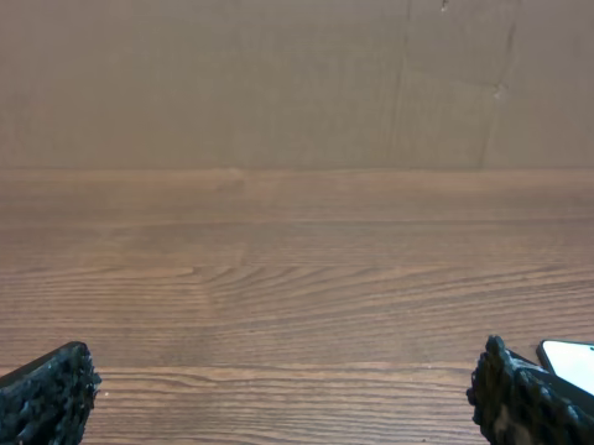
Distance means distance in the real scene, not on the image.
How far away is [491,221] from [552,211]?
0.092 m

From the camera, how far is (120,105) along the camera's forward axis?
573 millimetres

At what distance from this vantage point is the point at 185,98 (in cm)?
56.9

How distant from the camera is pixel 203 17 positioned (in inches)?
20.43

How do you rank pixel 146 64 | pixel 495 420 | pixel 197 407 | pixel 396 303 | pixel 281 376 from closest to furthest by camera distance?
pixel 495 420 < pixel 197 407 < pixel 281 376 < pixel 396 303 < pixel 146 64

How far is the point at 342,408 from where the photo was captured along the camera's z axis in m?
0.269

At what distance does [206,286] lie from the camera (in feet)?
1.238

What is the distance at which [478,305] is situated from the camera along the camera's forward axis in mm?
357

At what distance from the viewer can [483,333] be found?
329mm

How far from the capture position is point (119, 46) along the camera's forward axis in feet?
1.753

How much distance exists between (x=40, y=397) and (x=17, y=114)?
2.123ft

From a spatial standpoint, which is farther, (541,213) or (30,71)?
(30,71)

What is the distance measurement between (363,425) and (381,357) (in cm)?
6.0

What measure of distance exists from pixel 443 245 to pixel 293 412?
10.16 inches

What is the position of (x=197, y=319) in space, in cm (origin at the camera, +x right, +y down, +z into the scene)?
(-8.4, 8.2, 33.8)

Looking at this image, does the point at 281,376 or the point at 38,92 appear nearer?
the point at 281,376

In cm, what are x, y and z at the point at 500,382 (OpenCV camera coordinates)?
(4.5, 3.6, 8.9)

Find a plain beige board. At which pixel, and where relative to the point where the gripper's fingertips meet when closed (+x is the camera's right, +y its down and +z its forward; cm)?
(168, 74), offset (-17.5, -23.9, 45.8)
